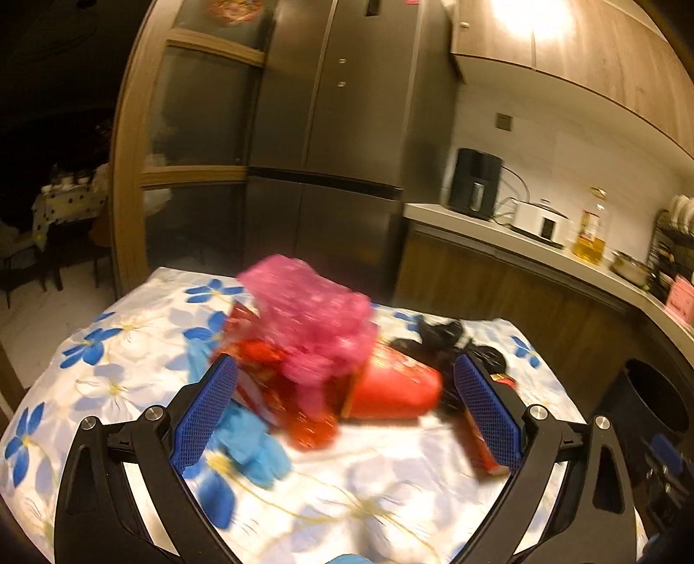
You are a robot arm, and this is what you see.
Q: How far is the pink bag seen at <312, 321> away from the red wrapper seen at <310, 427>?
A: It's about 8.9 cm.
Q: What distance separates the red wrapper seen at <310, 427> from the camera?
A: Close to 19.3 cm.
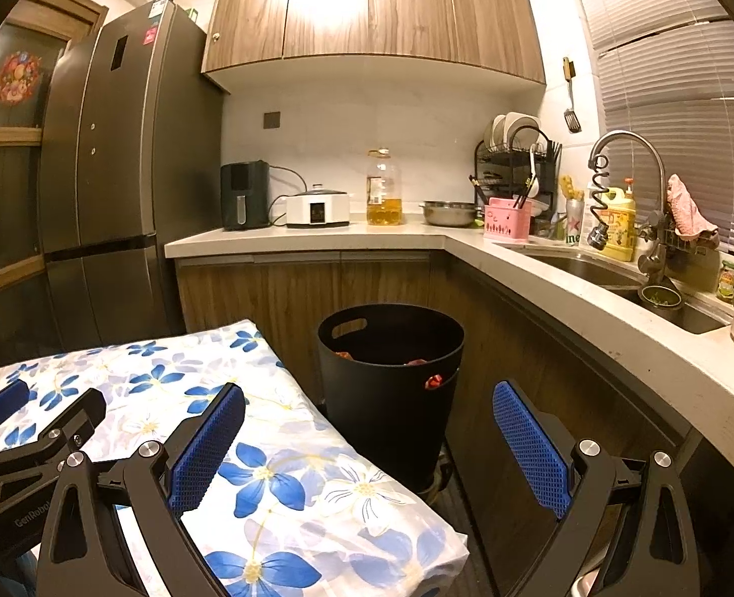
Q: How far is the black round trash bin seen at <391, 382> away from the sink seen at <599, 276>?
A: It's about 78.2 cm.
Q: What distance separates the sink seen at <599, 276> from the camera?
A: Close to 72.8 cm.
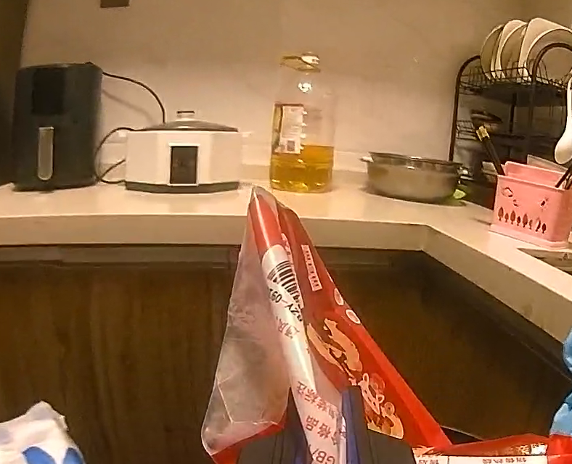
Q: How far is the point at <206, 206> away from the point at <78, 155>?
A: It's about 42.7 cm.
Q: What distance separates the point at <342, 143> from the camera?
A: Close to 128.5 cm.
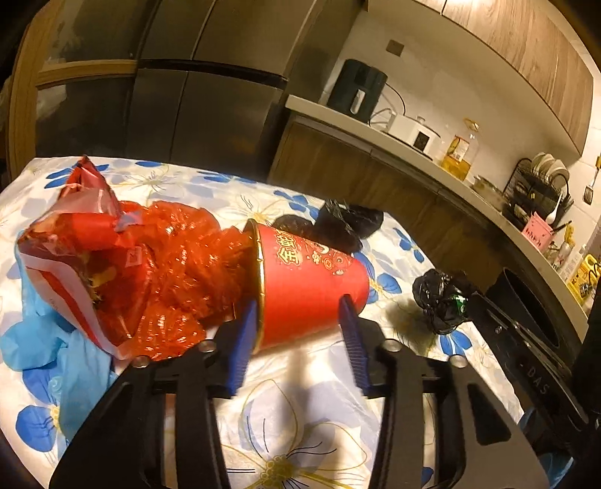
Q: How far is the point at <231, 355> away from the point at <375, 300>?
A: It's about 18.1 cm.
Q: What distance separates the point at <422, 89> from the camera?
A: Close to 94.5 cm.
